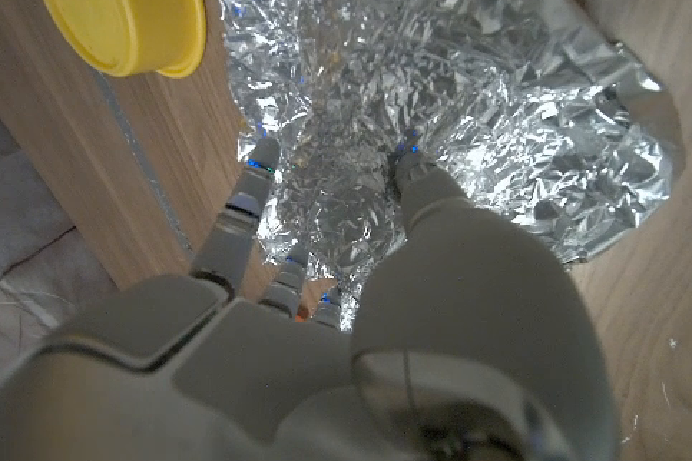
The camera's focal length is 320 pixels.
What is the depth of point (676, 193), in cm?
13.3
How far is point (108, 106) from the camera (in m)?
0.283
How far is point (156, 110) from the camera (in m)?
0.257
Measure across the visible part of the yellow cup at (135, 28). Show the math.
Real size ≈ 8.3 cm
Edge pixels: (58, 28), (205, 28)
Apparent size = 205 - 58 = 147 px
